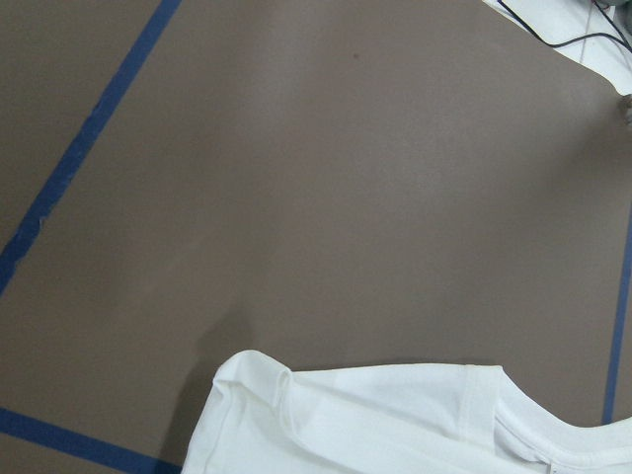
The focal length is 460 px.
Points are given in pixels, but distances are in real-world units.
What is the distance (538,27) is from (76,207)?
0.57 meters

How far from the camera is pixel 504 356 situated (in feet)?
1.02

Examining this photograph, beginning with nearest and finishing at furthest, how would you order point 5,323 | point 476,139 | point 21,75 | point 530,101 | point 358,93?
point 5,323, point 21,75, point 358,93, point 476,139, point 530,101

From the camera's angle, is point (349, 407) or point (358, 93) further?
point (358, 93)

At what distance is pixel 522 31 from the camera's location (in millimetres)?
392

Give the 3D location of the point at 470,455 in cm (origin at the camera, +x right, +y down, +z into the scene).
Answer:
(9.6, 13.5, 28.7)

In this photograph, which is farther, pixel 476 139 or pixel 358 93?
pixel 476 139

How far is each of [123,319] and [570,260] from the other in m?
0.32

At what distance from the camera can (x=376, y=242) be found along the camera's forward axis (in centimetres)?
29.9

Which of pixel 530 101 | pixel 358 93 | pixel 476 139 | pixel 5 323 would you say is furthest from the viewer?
pixel 530 101

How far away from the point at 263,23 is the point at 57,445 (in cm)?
27.1

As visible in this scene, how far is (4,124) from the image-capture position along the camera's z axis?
237mm

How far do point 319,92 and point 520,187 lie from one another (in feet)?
0.56

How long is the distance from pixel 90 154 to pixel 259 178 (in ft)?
0.31

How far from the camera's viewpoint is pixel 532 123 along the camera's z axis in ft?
1.22

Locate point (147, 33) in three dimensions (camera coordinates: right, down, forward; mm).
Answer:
(-101, -124, 275)

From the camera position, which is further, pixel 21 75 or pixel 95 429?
pixel 21 75

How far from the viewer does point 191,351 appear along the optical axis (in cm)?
24.5

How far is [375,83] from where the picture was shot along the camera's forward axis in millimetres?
326

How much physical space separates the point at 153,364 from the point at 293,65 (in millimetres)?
205

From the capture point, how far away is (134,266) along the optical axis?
24.4cm

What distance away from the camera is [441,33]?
358 mm

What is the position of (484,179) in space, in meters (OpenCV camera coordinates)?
(0.125, -0.045, 0.342)
